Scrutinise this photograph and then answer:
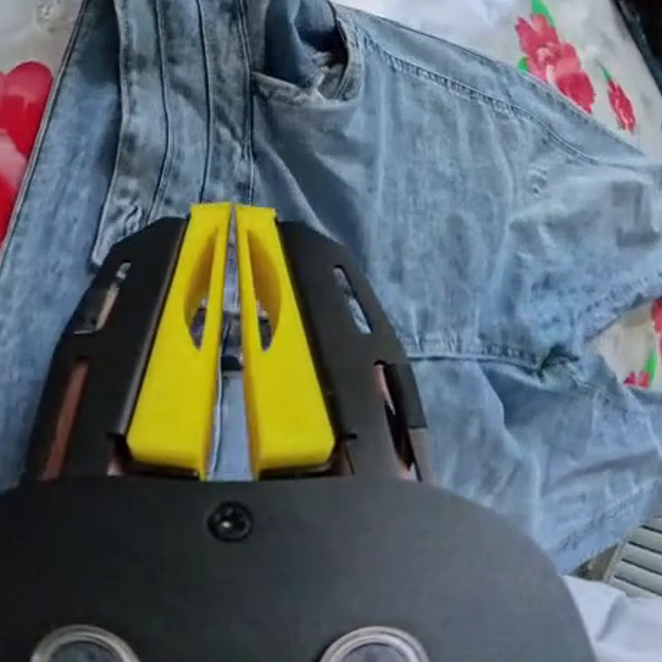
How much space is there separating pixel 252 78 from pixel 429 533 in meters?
0.217

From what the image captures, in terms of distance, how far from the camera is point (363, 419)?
0.249 feet

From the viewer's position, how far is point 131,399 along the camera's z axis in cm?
6.9

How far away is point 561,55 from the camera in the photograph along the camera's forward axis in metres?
0.339

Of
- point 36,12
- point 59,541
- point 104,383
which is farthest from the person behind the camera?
point 36,12

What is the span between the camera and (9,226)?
144 millimetres

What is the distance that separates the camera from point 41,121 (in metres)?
0.145

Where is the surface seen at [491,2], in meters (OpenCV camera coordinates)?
(0.175, -0.290, 0.289)

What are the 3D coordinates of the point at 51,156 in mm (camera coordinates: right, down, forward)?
(-134, -78, 149)

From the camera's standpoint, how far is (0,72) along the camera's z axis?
0.424 ft

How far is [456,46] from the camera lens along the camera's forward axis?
26.8 centimetres

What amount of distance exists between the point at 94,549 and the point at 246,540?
21mm

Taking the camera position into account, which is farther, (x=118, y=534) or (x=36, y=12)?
(x=36, y=12)

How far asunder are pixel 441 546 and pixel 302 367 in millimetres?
41

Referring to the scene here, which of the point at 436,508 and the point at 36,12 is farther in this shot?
the point at 36,12

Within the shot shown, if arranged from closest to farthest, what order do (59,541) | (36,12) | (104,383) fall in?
1. (59,541)
2. (104,383)
3. (36,12)

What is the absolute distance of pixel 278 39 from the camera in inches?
7.18

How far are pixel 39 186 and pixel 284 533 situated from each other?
184 mm

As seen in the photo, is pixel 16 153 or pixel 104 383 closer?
pixel 104 383

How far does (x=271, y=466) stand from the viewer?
70mm

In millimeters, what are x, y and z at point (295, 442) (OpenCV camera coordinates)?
(-6, 20, 71)

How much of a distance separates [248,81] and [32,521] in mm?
216
